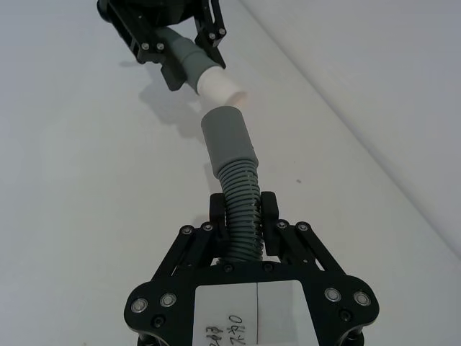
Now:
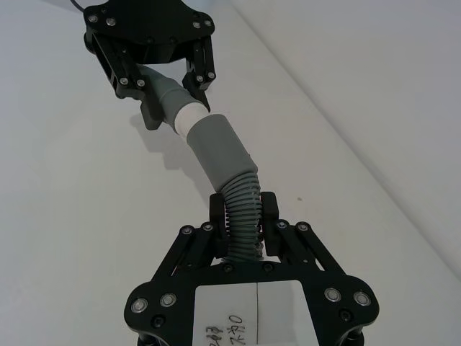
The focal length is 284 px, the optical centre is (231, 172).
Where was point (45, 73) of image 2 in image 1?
[32, 54]
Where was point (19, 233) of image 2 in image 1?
[12, 216]
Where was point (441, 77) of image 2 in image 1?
[444, 47]
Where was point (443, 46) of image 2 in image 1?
[446, 14]
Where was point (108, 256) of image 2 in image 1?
[104, 237]
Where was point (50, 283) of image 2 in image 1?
[46, 265]
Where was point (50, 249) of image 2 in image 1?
[44, 231]
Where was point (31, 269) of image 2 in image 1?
[26, 251]
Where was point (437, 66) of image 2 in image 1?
[440, 36]
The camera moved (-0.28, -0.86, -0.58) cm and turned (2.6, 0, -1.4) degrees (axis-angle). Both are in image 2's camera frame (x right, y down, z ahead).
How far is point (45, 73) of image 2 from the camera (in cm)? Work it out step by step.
In image 1: (32, 54)
Lens distortion: small
Without the rotation = (32, 54) rotated by (-2.6, 0, 1.4) degrees = (38, 64)
Disparity in y = 64 - 73 = -9 px, too small to triangulate
Estimated depth ≈ 34.0 cm
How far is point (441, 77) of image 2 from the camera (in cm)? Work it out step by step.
In image 1: (444, 47)
Lens distortion: small
Without the rotation = (444, 47) rotated by (-2.6, 0, 1.4) degrees = (443, 67)
Disparity in y = 67 - 77 = -10 px
Pixels from centre = 67 - 172 = -105 px
Depth = (focal length * move down - pixels from centre * move ahead) / disparity = (284 * (-0.86) - (-105) * (-0.58)) / (-10) = (-244.24 - 60.9) / (-10) = -305.14 / (-10) = 30.5 cm
